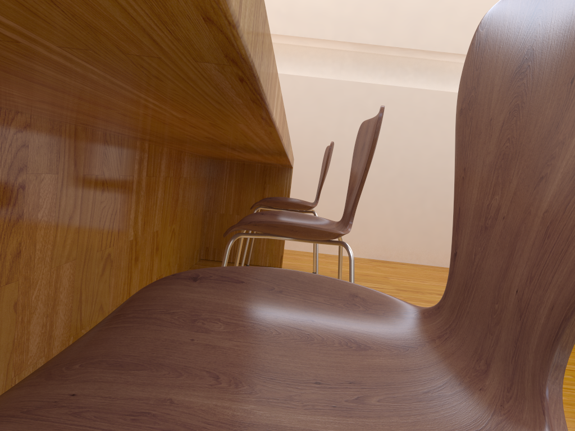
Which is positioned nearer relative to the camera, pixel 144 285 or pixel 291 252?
pixel 144 285

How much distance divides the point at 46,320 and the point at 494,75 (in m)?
0.96

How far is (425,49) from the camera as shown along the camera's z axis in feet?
11.1

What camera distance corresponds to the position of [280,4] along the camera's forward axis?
3.39 meters

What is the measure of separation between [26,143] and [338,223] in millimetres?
812

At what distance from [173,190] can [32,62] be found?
5.35ft

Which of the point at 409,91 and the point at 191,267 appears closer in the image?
the point at 191,267

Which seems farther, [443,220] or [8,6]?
[443,220]

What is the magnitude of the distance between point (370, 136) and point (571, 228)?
1.04 metres

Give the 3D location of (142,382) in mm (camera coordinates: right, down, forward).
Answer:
(-88, 101, 302)

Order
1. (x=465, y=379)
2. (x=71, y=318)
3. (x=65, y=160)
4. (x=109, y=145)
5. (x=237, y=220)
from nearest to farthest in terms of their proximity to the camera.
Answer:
(x=465, y=379)
(x=65, y=160)
(x=71, y=318)
(x=109, y=145)
(x=237, y=220)

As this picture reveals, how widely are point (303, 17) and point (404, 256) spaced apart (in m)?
1.79

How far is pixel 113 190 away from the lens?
1.32 meters

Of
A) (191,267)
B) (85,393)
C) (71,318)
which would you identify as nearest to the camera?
(85,393)

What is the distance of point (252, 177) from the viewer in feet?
8.91

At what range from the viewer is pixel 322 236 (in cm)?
116

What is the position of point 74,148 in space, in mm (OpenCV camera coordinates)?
(-457, -144, 1072)

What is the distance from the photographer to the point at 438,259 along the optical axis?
349cm

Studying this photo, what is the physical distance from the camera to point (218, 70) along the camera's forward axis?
12.4 inches

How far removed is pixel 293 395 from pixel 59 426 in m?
0.14

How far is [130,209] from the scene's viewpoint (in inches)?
58.2

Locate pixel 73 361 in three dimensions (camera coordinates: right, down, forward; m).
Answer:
(-0.14, 0.10, 0.33)

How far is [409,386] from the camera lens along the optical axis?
34cm
